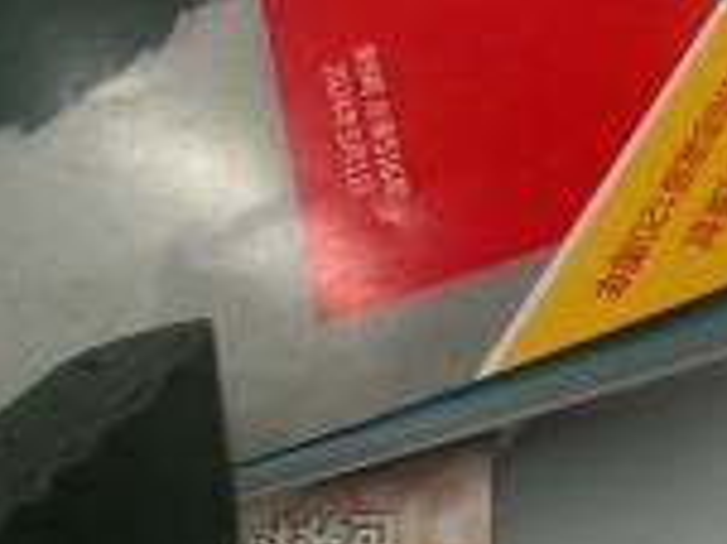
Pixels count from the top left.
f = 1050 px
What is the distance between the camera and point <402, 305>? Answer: 10.9 cm
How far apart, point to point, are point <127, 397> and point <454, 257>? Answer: 4.2 cm
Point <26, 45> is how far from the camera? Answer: 12.4 cm
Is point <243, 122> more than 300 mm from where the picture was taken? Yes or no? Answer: no
